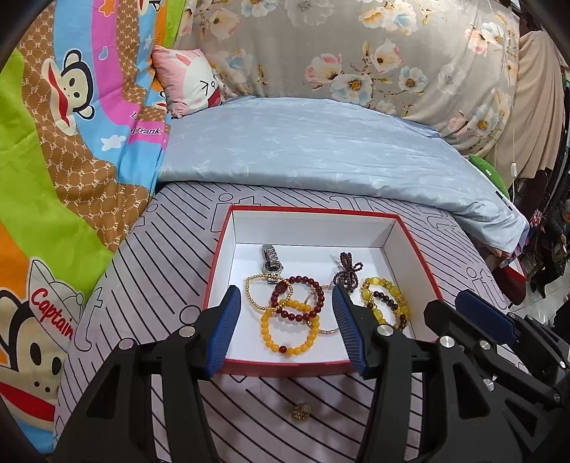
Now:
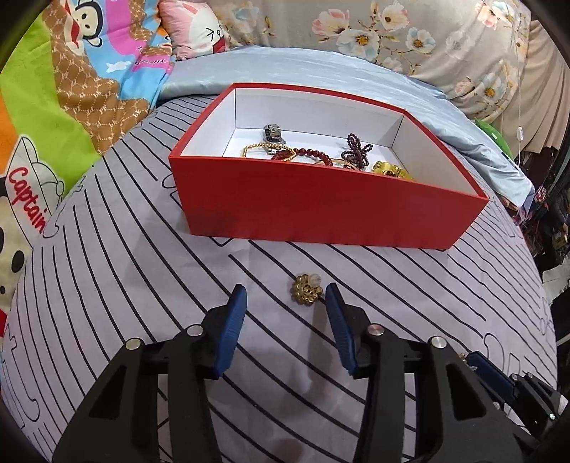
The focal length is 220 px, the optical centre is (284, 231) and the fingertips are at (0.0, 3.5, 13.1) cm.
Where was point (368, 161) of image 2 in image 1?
[357, 281]
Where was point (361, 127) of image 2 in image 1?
[354, 234]
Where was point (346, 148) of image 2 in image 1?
[339, 266]
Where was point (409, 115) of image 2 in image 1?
[399, 219]
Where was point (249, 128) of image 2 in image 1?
[248, 244]
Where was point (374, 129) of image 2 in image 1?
[366, 234]
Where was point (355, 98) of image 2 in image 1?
[347, 212]
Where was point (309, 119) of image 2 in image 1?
[303, 234]
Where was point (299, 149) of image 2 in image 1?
[295, 276]
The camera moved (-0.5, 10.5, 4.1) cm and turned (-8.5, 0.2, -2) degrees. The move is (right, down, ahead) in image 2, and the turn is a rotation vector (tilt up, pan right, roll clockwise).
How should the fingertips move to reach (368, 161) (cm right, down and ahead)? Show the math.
In image 1: (357, 281)
Lens distortion: too large to triangulate
Depth by eye ≈ 22.6 cm
Right of the camera ≈ 9.4 cm
Down from the camera ≈ -7.8 cm
From the fingertips = (right, down, depth) - fingertips = (9.4, -7.8, 22.6) - (0.0, 3.5, 13.1) = (9.4, -11.3, 9.5) cm
Between the fingers? no
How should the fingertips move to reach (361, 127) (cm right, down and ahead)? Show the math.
In image 1: (354, 234)
Lens distortion: too large to triangulate
Depth by eye ≈ 25.6 cm
Right of the camera ≈ 10.2 cm
Down from the camera ≈ -13.9 cm
From the fingertips = (right, down, depth) - fingertips = (10.2, -13.9, 25.6) - (0.0, 3.5, 13.1) = (10.2, -17.4, 12.5) cm
Between the fingers? no
